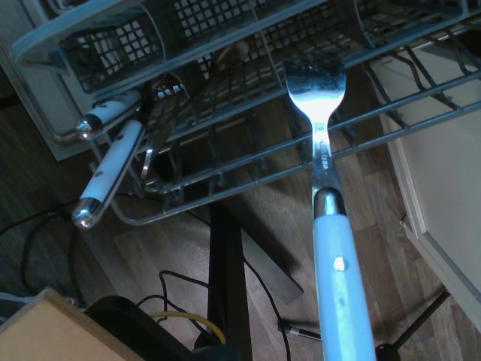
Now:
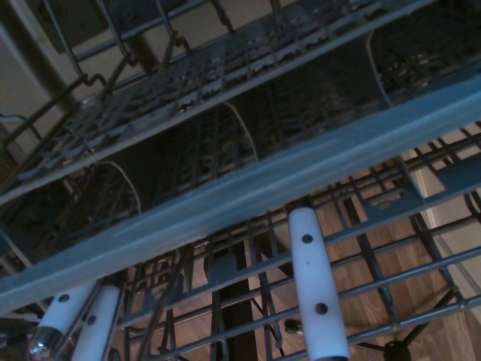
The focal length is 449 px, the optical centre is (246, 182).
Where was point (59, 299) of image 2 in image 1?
[101, 106]
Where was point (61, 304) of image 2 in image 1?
[102, 108]
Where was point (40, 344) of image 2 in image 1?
[85, 122]
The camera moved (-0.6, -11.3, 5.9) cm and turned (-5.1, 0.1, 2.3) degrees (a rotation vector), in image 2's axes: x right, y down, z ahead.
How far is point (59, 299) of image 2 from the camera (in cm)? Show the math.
In image 1: (101, 106)
Lens distortion: small
Without the rotation = (101, 106) rotated by (5.1, -0.1, -2.3) degrees = (94, 70)
Disparity in y = 70 - 299 = -229 px
Pixels from centre = 70 - 182 = -112 px
Depth = (focal length * move down - pixels from centre * move ahead) / disparity = (449 * (-11.3) - (-112) * 5.9) / (-229) = (-5073.7 - (-660.8)) / (-229) = -4412.9 / (-229) = 19.3 cm
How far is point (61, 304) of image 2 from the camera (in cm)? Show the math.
In image 1: (102, 108)
Lens distortion: small
Without the rotation = (102, 108) rotated by (5.1, -0.1, -2.3) degrees = (95, 72)
Disparity in y = 72 - 304 = -232 px
Pixels from centre = 72 - 182 = -110 px
Depth = (focal length * move down - pixels from centre * move ahead) / disparity = (449 * (-11.3) - (-110) * 5.9) / (-232) = (-5073.7 - (-649)) / (-232) = -4424.7 / (-232) = 19.1 cm
